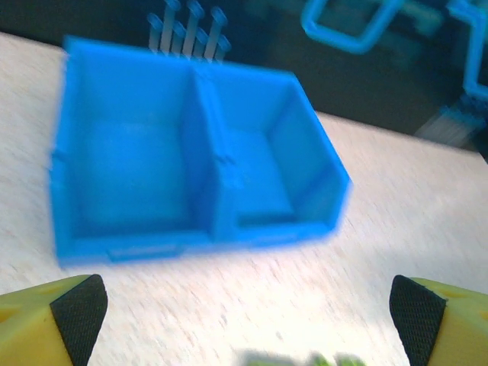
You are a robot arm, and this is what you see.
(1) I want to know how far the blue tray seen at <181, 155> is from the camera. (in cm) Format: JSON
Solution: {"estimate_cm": 42.6}
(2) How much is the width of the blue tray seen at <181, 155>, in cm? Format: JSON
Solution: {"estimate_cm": 30.3}
